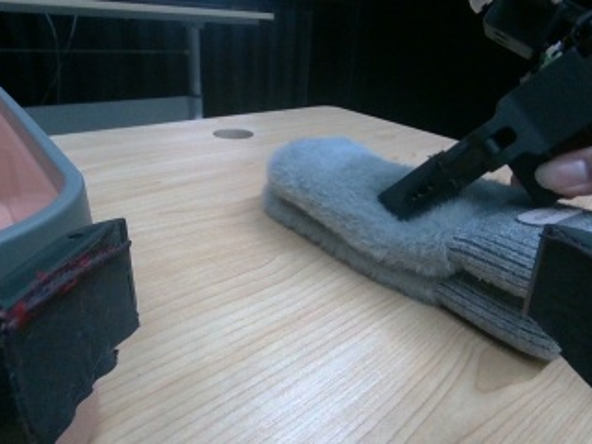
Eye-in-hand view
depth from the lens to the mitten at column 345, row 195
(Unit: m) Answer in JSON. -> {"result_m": 0.241}
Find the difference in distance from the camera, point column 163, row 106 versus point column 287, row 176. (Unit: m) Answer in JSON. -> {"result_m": 1.439}
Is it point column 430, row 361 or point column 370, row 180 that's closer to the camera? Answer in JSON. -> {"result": "point column 430, row 361"}
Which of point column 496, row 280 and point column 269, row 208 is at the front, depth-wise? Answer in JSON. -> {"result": "point column 496, row 280"}
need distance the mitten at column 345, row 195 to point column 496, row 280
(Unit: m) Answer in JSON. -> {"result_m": 0.095}
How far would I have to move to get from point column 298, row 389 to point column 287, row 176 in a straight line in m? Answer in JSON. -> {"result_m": 0.141}
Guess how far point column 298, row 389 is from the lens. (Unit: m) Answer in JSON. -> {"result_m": 0.163}
